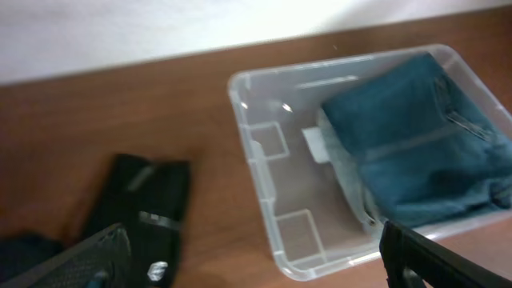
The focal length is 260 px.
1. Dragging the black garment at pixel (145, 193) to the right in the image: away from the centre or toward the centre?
Toward the centre
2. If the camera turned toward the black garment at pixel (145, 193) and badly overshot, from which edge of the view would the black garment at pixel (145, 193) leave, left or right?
Right
